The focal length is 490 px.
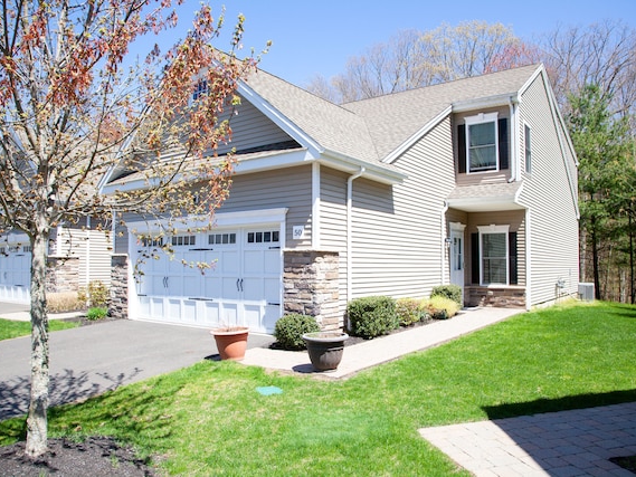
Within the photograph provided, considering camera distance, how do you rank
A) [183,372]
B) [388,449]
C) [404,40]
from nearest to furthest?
[388,449]
[183,372]
[404,40]

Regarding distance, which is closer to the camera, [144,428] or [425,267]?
[144,428]

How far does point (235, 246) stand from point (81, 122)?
691cm

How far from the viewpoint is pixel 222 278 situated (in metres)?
11.5

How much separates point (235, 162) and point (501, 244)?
1231cm

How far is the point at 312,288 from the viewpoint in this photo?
960 centimetres

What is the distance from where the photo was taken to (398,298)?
1249 cm

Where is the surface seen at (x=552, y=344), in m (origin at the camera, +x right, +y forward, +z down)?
(4.56, 9.56, 2.06)

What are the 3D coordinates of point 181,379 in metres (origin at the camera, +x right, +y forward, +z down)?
(-2.00, 7.30, 2.07)

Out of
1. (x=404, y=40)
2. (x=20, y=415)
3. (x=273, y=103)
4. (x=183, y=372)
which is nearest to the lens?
(x=20, y=415)

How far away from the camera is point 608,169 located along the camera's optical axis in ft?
74.7

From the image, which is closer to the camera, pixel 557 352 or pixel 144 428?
pixel 144 428

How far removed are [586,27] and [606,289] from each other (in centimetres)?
1478

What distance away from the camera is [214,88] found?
183 inches

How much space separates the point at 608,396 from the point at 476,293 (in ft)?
31.5

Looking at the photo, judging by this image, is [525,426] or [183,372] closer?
[525,426]

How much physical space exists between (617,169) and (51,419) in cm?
2423

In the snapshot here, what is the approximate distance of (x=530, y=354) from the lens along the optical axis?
8.68 m

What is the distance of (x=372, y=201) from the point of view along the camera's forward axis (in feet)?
38.2

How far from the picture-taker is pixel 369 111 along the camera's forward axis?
56.4ft

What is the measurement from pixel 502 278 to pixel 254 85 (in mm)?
9610

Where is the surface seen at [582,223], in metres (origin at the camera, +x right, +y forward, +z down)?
(13.31, 24.67, -0.73)

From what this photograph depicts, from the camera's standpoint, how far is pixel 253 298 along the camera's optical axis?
35.9ft
